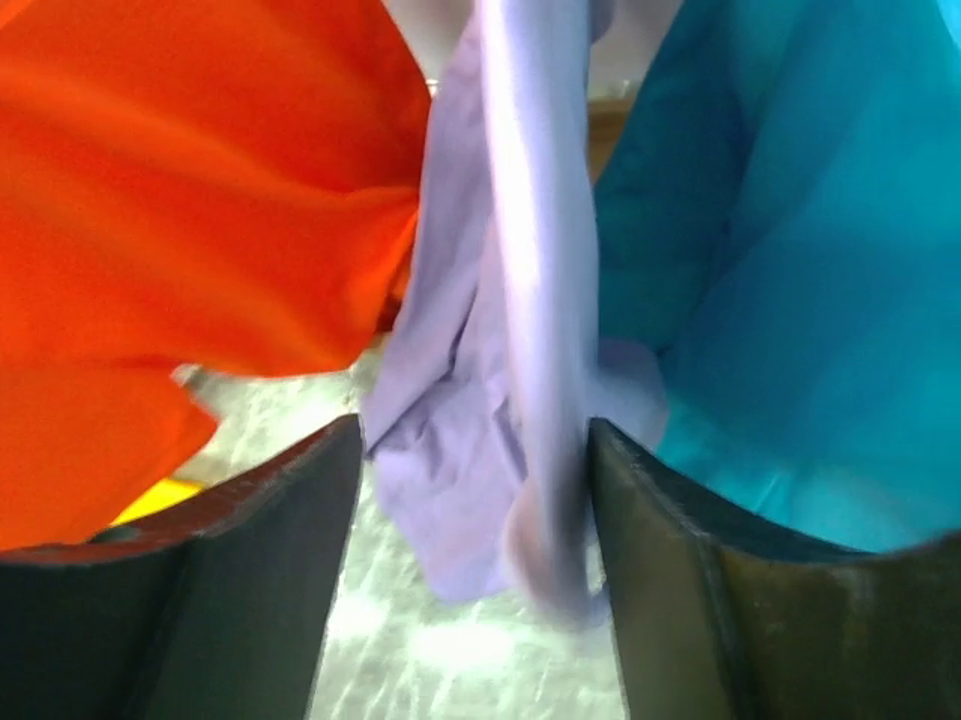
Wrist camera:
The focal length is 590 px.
gripper advance to level with the cloth at (212, 156)	9.8 in.
fingertip-to-cloth at (212, 156) lateral offset	6.8 in left.
